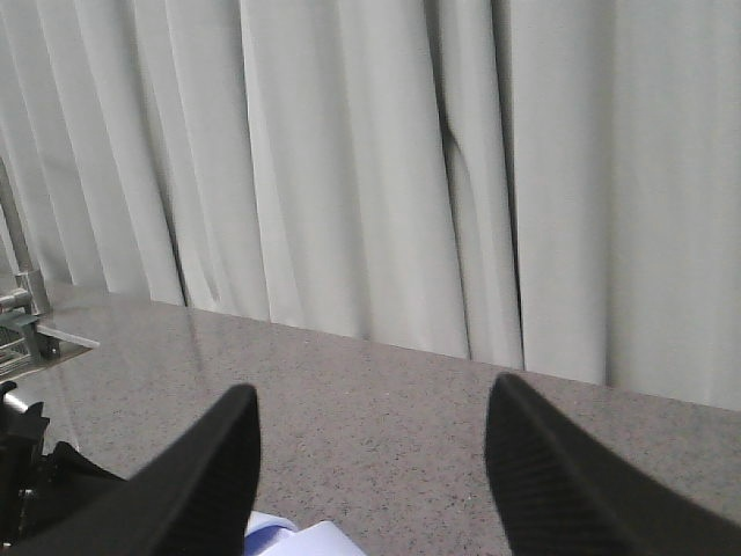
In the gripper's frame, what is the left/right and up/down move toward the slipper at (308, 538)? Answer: You'd move 3.1 centimeters to the left and 14.8 centimeters down.
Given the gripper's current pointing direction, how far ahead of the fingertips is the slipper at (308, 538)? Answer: About 11.3 centimeters, forward only.
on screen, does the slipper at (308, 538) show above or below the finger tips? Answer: In the photo, the slipper at (308, 538) is below the finger tips.
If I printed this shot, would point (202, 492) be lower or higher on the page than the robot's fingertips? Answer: In the shot, point (202, 492) appears lower than the robot's fingertips.
